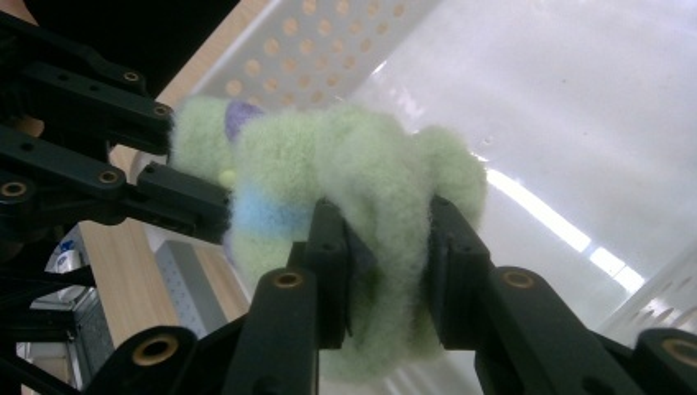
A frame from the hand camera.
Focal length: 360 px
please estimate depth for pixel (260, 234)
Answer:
0.099 metres.
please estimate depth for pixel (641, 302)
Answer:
0.143 metres.
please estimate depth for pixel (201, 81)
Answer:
0.189 metres.
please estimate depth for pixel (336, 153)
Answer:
0.087 metres.
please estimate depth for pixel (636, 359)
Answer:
0.055 metres.
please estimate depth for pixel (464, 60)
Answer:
0.218 metres.
